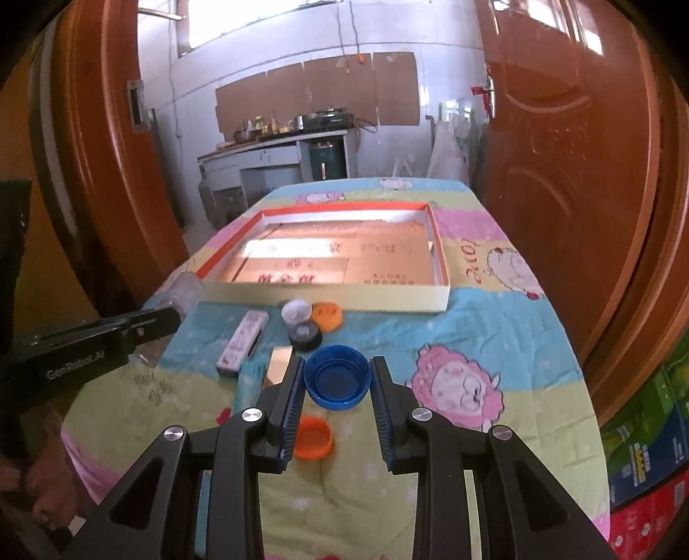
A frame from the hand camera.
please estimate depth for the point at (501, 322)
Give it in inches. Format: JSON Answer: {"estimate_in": 8.9}
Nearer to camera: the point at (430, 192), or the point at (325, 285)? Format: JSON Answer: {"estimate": "point at (325, 285)"}
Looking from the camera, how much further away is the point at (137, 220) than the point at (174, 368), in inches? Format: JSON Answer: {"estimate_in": 3.2}
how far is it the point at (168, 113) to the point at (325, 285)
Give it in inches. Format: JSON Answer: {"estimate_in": 122.7}
